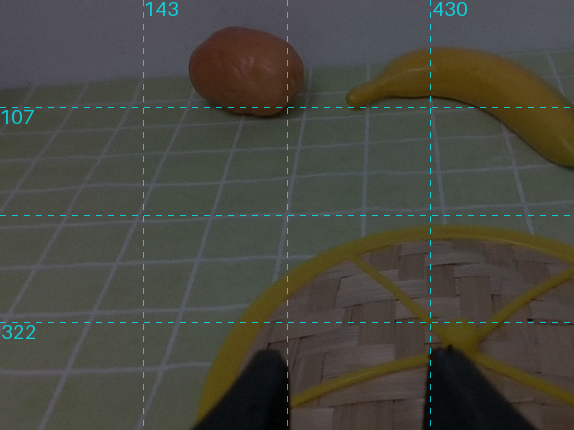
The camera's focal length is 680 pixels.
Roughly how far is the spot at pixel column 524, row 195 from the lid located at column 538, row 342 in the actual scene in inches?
6 inches.

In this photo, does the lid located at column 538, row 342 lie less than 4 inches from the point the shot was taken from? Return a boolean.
False

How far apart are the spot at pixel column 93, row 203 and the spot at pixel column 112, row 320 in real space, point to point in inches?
5 inches.

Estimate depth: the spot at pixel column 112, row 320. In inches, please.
14 inches.

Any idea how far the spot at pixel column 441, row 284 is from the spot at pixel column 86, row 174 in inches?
11 inches.

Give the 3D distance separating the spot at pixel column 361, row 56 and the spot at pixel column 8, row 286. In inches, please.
13 inches.

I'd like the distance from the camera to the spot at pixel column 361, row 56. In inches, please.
22 inches.

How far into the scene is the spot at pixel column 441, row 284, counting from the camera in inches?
12 inches.

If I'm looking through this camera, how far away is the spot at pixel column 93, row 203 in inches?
18 inches.

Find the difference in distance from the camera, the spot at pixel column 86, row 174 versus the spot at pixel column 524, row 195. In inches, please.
4 inches.

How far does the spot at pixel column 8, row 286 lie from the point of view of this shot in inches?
16 inches.

